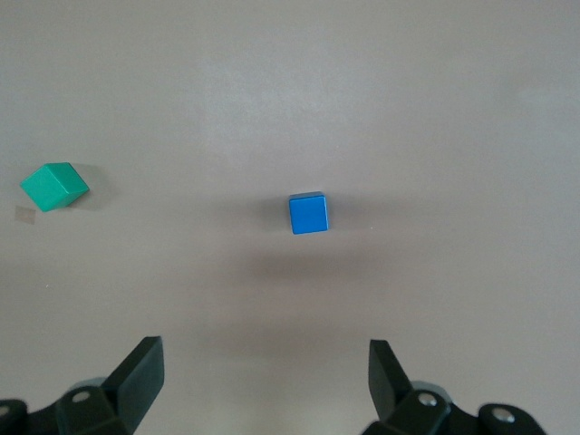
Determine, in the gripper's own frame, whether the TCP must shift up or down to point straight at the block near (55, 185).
In gripper coordinates, pointing straight at the block near (55, 185) requires the gripper to move up.

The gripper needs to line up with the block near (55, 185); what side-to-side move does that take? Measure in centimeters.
The lateral shift required before the jaws line up with the block near (55, 185) is 30.6cm left.

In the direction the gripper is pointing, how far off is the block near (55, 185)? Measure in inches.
The approach depth from the fingertips to the block near (55, 185) is about 12.5in.

